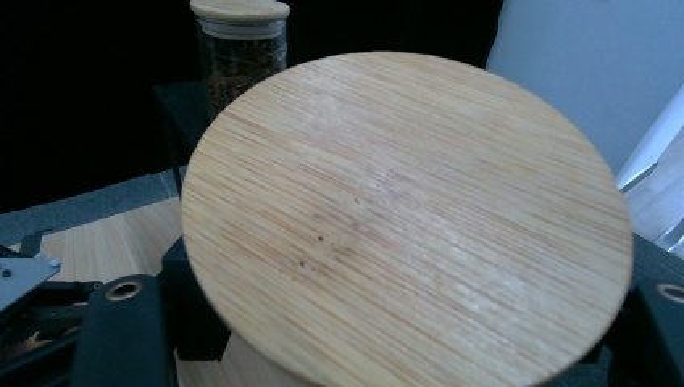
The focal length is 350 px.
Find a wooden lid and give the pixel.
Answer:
(404, 218)

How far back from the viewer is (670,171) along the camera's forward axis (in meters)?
1.968

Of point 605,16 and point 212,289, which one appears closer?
point 212,289

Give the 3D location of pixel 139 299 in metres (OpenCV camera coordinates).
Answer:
(-0.039, 0.020, 0.067)

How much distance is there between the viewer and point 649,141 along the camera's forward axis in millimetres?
1431

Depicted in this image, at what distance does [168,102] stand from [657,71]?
1601 millimetres

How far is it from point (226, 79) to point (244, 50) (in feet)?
0.086

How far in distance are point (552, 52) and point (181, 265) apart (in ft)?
5.772

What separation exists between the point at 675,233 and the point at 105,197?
2.318m

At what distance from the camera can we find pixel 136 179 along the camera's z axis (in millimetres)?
1448

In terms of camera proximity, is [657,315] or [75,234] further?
[75,234]

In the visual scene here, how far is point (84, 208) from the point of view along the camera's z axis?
1.332m

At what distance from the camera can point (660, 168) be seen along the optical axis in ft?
6.540

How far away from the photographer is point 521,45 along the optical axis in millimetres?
1535

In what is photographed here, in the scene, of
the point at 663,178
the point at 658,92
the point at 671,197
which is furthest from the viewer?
the point at 663,178

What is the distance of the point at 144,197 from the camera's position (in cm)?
141.7

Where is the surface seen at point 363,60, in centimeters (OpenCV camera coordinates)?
(0.7, -3.9, 10.3)

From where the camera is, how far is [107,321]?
0.061m
